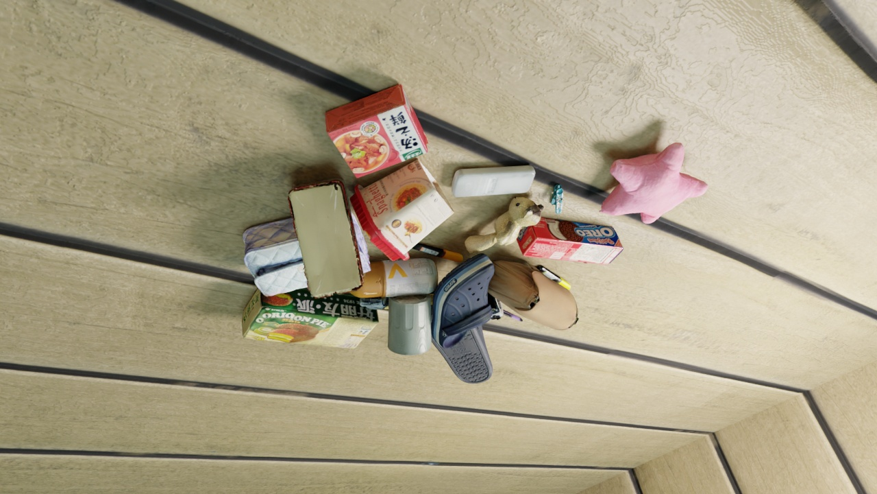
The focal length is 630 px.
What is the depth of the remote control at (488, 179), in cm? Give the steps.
Opposite edges: (451, 184), (533, 179)
True size parallel to the image plane ≈ 13.5 cm
Size in the image = sqrt((533 - 451)^2 + (184 - 179)^2) = 82 px
Distance = focal length * true size / size in the image = 630 * 13.5 / 82 = 103.7 cm
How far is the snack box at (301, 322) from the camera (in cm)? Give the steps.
Opposite edges: (243, 310), (377, 323)
True size parallel to the image plane ≈ 26.3 cm
Size in the image = sqrt((377 - 243)^2 + (323 - 310)^2) = 135 px
Distance = focal length * true size / size in the image = 630 * 26.3 / 135 = 122.7 cm
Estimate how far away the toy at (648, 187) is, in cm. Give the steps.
Opposite edges: (600, 207), (683, 160)
True size parallel to the image plane ≈ 16.4 cm
Size in the image = sqrt((683 - 600)^2 + (207 - 160)^2) = 95 px
Distance = focal length * true size / size in the image = 630 * 16.4 / 95 = 108.8 cm
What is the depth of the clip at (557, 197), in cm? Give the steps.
Opposite edges: (559, 184), (556, 213)
True size parallel to the image plane ≈ 5.2 cm
Size in the image = sqrt((559 - 556)^2 + (213 - 184)^2) = 29 px
Distance = focal length * true size / size in the image = 630 * 5.2 / 29 = 113.0 cm
